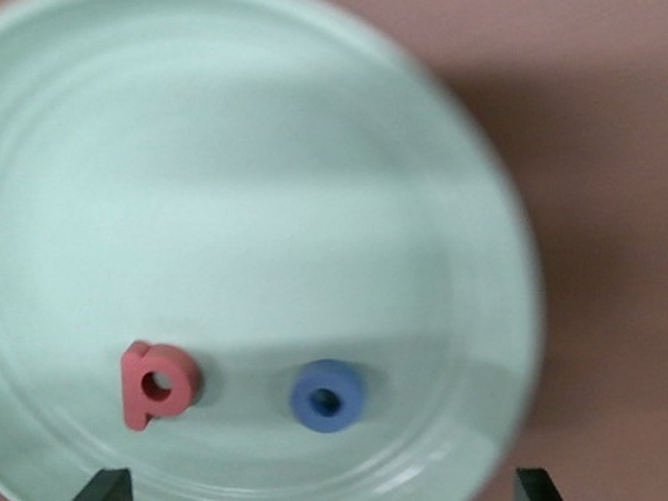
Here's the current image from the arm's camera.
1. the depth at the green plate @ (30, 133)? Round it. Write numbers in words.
Nineteen centimetres
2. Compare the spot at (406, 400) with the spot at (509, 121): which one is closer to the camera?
The spot at (509, 121)
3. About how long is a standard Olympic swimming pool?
A standard Olympic swimming pool is 50 metres long.
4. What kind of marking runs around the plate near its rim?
Concentric circular ridges
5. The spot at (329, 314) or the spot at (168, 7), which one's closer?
The spot at (168, 7)
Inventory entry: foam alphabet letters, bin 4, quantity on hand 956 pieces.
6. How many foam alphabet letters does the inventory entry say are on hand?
The entry says 956 pieces are on hand.
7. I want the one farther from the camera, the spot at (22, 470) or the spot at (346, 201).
The spot at (22, 470)
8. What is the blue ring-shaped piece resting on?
It is resting on a pale green plate.
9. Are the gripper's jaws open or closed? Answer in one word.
Open
